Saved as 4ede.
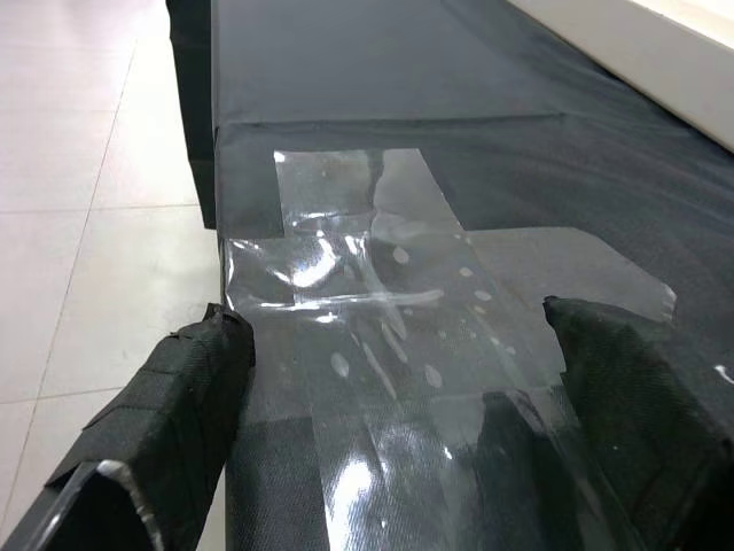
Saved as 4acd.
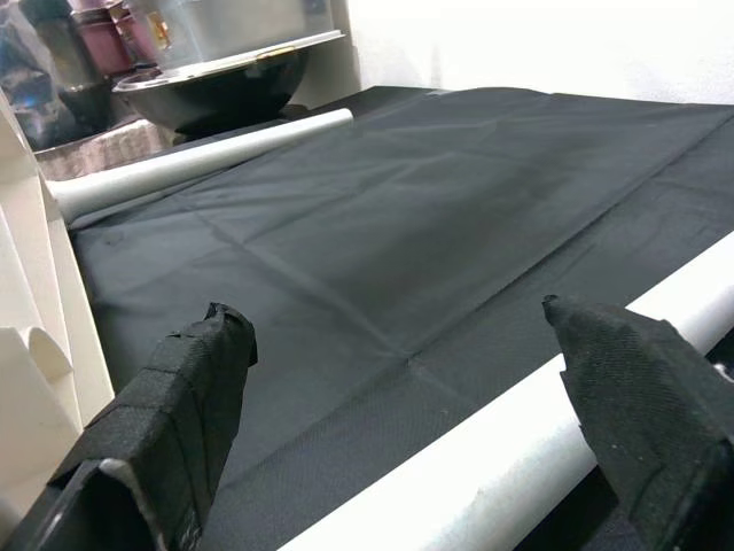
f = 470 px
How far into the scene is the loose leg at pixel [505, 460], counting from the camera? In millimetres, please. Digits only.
145
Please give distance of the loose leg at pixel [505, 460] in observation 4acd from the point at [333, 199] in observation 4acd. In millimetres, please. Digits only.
326
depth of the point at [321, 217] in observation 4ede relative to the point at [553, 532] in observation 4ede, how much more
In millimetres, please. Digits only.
67
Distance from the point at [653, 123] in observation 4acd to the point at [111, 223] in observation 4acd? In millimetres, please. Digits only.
567
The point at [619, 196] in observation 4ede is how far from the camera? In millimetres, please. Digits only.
185
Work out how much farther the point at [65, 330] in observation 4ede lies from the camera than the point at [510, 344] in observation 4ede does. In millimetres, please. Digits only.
686
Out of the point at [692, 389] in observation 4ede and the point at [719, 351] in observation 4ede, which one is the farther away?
point at [719, 351] in observation 4ede
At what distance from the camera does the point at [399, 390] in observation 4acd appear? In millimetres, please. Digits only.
215
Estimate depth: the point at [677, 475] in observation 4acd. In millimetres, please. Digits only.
65
